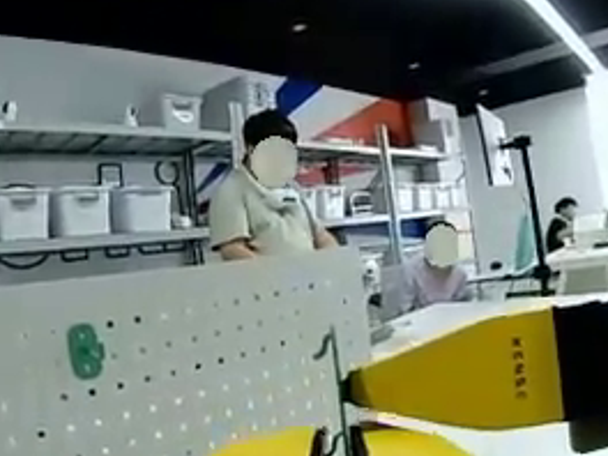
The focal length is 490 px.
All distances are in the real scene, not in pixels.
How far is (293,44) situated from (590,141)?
3.761 meters

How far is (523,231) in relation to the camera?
221.8cm

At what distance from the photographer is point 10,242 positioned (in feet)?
6.135

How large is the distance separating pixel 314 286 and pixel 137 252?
105.95 inches

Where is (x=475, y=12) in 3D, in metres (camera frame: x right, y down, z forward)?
(1.471, -1.848, 3.731)

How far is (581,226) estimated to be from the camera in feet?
11.741

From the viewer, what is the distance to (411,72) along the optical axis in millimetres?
4840

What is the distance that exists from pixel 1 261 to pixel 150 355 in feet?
8.224

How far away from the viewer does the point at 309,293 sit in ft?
1.710

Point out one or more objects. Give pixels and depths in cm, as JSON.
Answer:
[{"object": "green hook", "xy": [84, 353], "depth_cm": 34.2}]

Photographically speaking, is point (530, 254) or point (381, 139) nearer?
point (530, 254)

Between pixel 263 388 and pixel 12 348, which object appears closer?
pixel 12 348

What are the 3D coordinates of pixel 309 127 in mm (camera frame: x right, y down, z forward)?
(49, -905, 4360)

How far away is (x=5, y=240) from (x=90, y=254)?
0.914 m

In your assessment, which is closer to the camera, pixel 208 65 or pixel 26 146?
pixel 26 146

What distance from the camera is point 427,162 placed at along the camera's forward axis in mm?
4898

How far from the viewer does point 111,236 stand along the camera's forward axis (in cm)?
230.4

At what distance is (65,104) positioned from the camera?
272.8 centimetres
